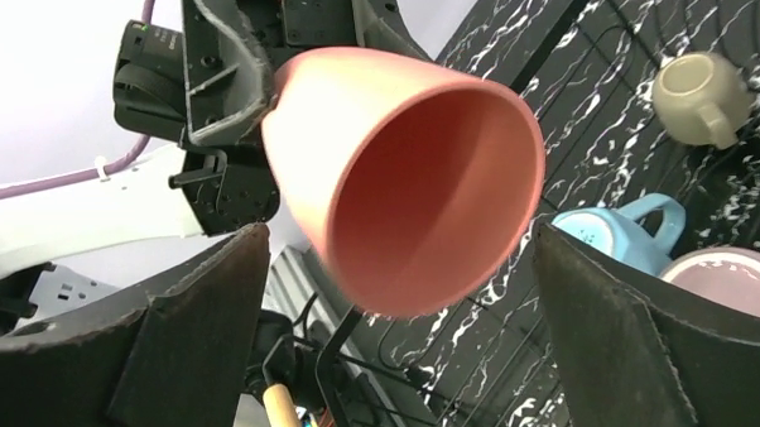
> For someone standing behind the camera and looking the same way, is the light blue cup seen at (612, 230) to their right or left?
right
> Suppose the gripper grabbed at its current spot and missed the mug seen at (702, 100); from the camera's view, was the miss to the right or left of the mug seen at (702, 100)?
left
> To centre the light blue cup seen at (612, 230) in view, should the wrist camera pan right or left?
right
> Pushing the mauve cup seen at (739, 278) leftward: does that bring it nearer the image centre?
yes
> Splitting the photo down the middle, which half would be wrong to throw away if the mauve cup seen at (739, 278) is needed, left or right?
right
